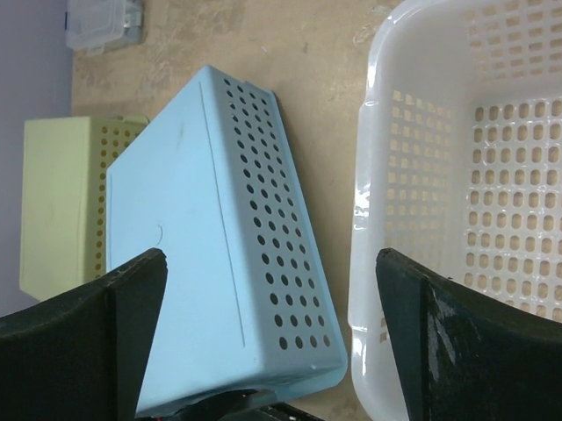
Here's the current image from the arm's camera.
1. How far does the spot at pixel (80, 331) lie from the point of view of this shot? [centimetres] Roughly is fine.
About 8 cm.
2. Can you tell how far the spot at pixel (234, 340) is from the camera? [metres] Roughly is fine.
0.24 m, roughly.
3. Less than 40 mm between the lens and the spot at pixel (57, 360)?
no
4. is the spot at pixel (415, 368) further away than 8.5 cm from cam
yes
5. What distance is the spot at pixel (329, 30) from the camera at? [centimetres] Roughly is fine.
I'd say 37 cm.
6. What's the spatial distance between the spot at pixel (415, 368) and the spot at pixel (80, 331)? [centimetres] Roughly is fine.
approx 9 cm
